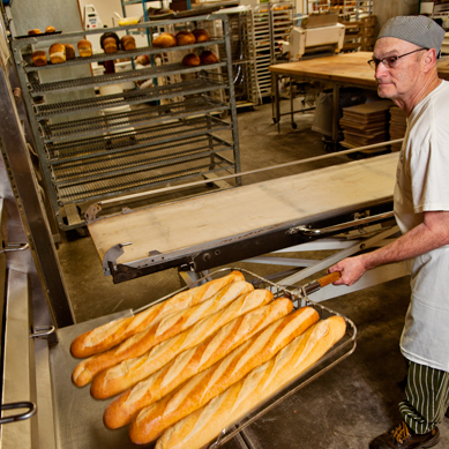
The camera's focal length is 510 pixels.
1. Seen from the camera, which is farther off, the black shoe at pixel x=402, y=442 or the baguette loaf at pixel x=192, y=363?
the black shoe
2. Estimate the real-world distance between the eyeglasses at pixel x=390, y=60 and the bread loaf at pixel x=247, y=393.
1.16m
